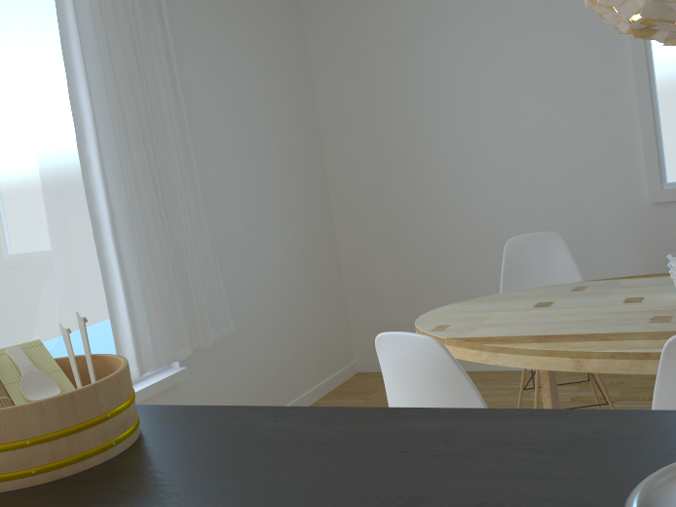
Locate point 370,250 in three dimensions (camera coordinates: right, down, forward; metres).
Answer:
(0.20, -0.02, 5.33)

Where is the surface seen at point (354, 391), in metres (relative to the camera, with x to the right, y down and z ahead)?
(0.09, 0.81, 5.12)

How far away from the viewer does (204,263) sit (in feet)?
13.4

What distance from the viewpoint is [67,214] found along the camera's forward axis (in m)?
3.56

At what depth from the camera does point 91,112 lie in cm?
349

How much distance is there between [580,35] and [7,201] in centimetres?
300

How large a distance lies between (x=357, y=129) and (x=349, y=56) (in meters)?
0.44

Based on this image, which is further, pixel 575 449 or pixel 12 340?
pixel 12 340

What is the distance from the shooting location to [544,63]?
4.66 meters

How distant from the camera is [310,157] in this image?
521 cm

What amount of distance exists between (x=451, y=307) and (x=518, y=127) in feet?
5.52

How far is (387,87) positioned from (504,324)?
239 centimetres

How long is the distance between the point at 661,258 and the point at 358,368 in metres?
1.97

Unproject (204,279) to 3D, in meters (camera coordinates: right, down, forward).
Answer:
(-0.63, 0.12, 4.06)

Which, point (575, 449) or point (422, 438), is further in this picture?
point (422, 438)

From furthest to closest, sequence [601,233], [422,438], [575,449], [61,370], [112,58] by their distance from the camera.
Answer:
1. [601,233]
2. [112,58]
3. [61,370]
4. [422,438]
5. [575,449]

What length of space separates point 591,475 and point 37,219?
109 inches

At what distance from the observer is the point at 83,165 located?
138 inches

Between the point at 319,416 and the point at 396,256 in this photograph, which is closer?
the point at 319,416

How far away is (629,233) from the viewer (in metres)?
4.62

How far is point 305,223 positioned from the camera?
510 cm

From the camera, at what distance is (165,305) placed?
147 inches

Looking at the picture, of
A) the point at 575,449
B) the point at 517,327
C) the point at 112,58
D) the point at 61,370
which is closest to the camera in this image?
the point at 575,449
